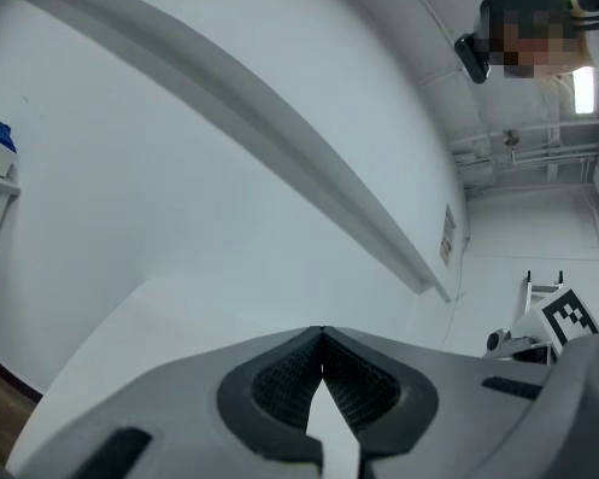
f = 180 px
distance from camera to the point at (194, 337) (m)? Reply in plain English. The camera sees the point at (194, 337) at a depth of 0.552 m.
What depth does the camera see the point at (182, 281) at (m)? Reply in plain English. The z-distance from the camera to the point at (182, 281) is 0.545 m.
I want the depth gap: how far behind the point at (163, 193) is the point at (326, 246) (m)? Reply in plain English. Along the viewing axis, the point at (326, 246) lies beyond the point at (163, 193) by 0.343 m.
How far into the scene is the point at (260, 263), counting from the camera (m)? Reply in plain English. From the lens, the point at (260, 263) is about 0.689 m away.
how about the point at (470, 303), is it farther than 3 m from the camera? no
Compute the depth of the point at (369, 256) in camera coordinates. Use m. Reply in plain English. The picture puts the point at (369, 256) at a depth of 1.034 m.
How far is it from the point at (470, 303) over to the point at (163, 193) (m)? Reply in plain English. The point at (470, 303) and the point at (163, 193) are 2.780 m apart.
